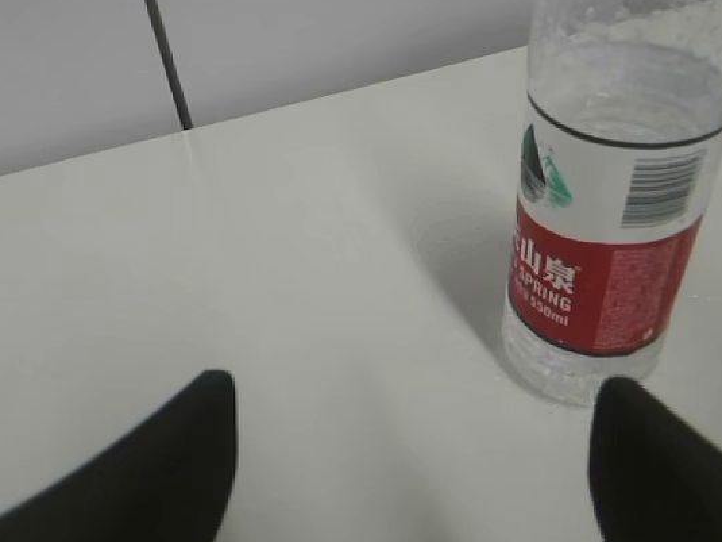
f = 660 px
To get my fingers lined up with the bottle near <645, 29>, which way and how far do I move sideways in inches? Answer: Right by 2.3 inches.
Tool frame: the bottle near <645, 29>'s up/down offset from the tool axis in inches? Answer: Up by 2.4 inches.
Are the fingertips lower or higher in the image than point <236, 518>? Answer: Higher.
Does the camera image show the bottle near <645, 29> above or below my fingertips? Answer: Above.
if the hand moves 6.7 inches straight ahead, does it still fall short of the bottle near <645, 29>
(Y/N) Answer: N.
